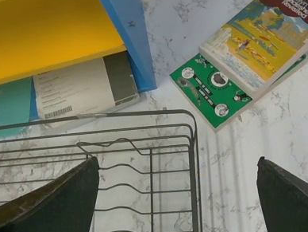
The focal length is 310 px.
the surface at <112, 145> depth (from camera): 0.54m
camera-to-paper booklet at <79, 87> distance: 0.58m
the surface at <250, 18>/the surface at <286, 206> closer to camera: the surface at <286, 206>
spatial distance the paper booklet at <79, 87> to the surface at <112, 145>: 0.12m
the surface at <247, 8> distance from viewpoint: 0.53m
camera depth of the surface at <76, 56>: 0.45m
